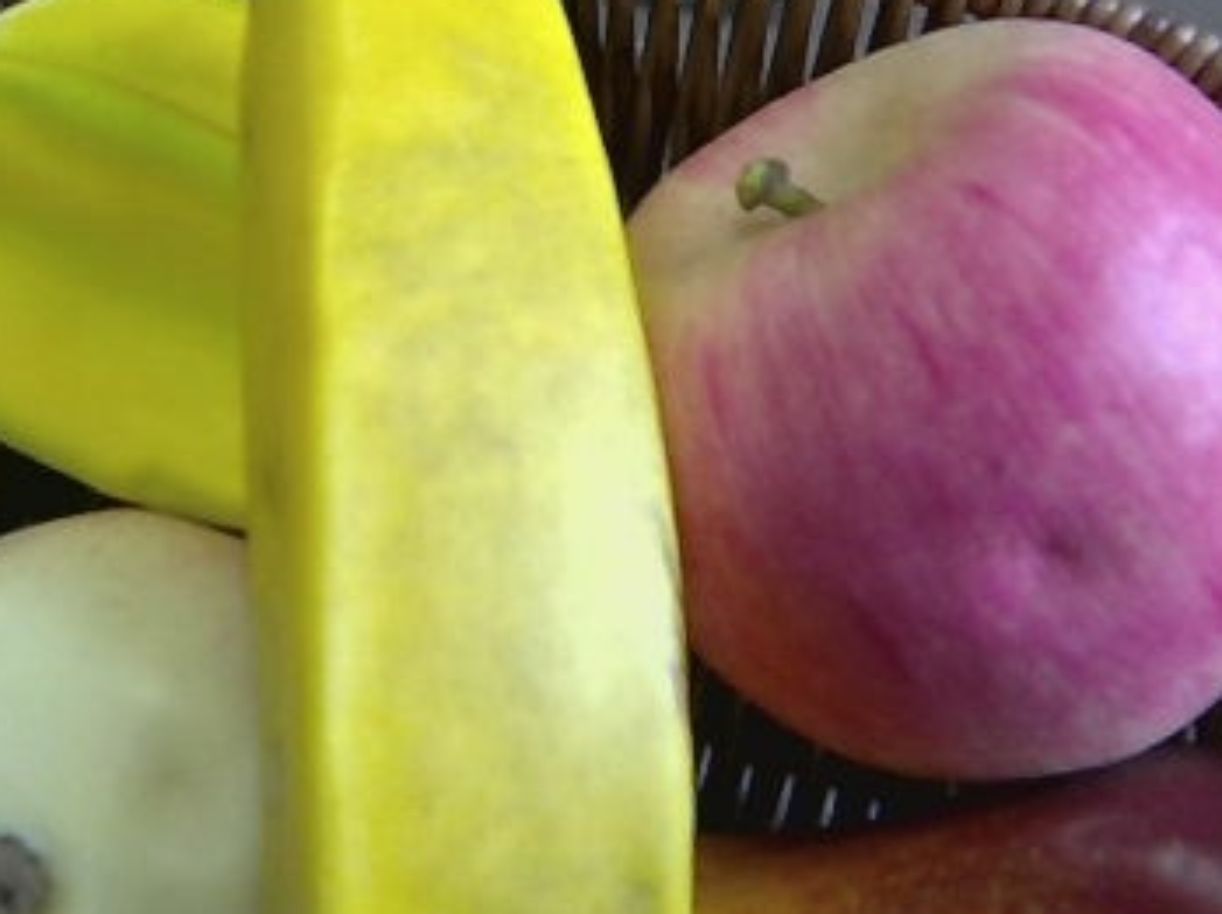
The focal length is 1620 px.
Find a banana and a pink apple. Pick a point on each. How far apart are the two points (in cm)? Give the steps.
Banana: pixel (463, 558), depth ≈ 14.7 cm
Pink apple: pixel (1010, 400), depth ≈ 14.9 cm
Gap in the image plane ≈ 5.2 cm
Depth gap = 14.9 - 14.7 = 0.2 cm
Total distance = √(gap in the image plane² + depth gap²) = √(5.2² + 0.2²) = 5.2 cm
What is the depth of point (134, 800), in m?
0.167
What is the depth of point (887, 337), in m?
0.153
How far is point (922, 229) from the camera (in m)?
0.156
